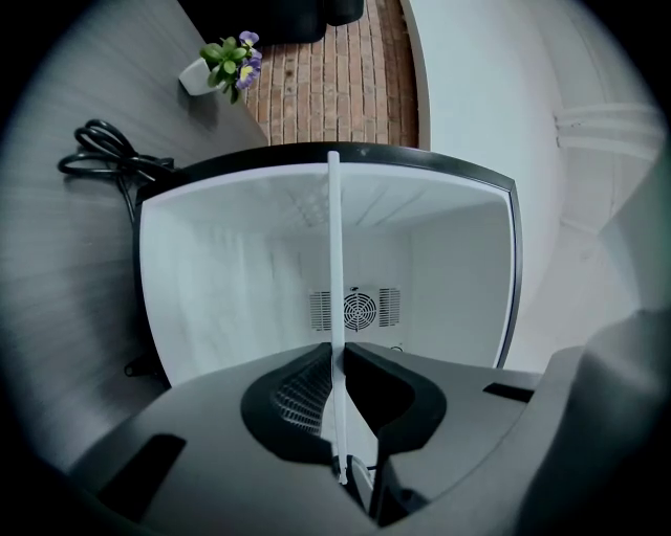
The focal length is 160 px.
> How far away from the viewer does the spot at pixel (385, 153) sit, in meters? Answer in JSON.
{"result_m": 0.107}
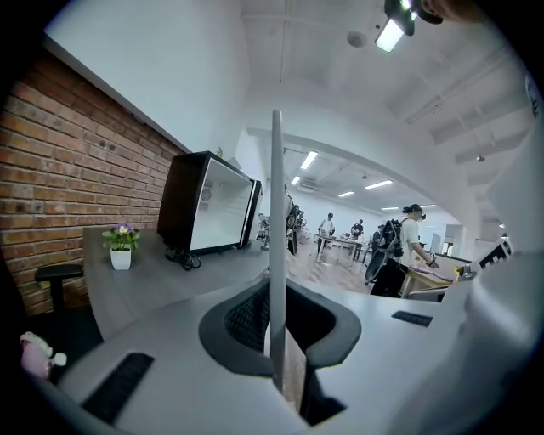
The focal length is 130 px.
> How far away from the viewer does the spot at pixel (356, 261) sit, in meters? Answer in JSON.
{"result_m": 3.753}
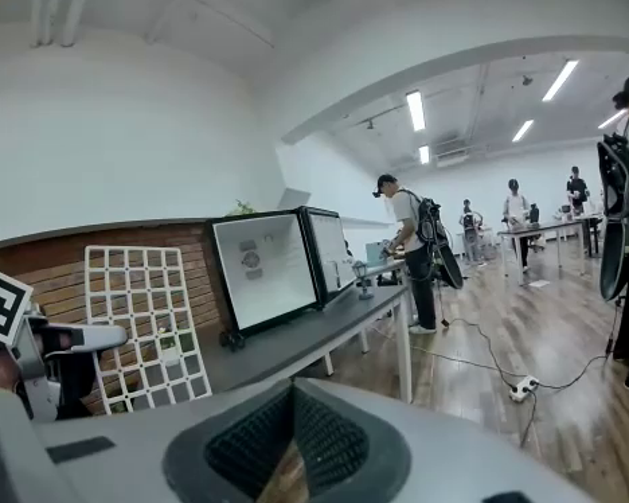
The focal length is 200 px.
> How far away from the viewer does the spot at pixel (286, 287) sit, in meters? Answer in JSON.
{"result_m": 1.055}
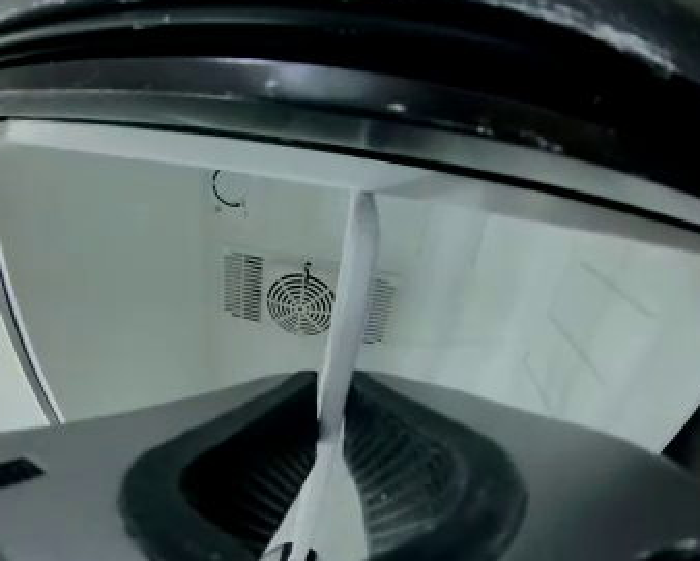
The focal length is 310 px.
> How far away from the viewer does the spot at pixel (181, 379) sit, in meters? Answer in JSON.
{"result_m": 0.373}
